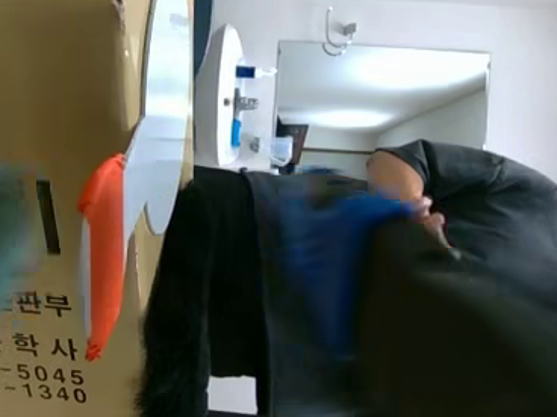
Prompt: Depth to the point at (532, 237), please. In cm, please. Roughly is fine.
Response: The camera is 101 cm from the point at (532, 237).

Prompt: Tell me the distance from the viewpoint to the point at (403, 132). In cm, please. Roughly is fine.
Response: Looks like 324 cm.

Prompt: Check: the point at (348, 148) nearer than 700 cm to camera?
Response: yes

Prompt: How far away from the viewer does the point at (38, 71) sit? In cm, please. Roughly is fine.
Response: Its depth is about 10 cm.

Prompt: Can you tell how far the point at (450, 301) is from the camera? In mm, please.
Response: Its depth is about 92 mm.

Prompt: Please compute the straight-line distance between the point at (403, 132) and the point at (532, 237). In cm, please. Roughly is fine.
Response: That's roughly 230 cm.

